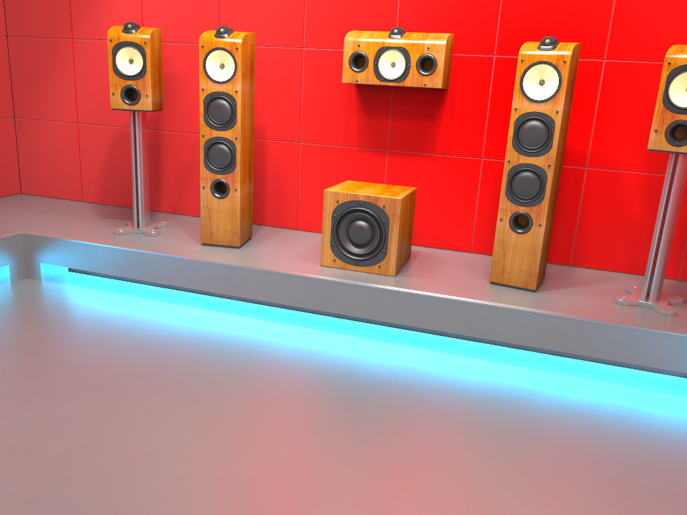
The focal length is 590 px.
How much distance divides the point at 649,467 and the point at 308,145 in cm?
226

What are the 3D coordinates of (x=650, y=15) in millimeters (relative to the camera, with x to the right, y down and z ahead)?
(1375, -1083, 2665)

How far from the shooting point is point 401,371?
233cm

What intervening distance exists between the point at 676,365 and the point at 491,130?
1.39 m

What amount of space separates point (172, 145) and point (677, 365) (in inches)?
112

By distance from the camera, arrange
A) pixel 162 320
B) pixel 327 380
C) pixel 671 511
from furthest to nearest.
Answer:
pixel 162 320 → pixel 327 380 → pixel 671 511

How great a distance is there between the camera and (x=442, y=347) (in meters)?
2.58

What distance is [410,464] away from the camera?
69.0 inches

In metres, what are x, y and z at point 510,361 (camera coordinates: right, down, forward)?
(0.70, 0.43, 2.48)

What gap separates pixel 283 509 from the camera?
5.03ft

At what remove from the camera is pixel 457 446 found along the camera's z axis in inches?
73.0

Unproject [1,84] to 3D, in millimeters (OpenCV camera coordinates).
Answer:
(-2155, -1089, 3751)

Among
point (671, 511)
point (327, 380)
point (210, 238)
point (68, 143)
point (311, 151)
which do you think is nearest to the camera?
point (671, 511)

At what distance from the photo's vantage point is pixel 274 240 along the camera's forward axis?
3196 millimetres

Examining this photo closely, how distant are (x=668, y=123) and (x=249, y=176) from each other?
6.21 ft

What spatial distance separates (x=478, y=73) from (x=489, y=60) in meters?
0.08

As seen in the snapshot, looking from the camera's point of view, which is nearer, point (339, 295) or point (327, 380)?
point (327, 380)

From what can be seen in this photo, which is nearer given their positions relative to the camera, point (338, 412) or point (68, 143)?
point (338, 412)

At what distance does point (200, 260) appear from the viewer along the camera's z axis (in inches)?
109

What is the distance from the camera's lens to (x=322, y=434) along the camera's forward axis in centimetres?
188

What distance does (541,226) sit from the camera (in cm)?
251

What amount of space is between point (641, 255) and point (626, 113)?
2.26 feet

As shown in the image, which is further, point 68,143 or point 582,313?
point 68,143
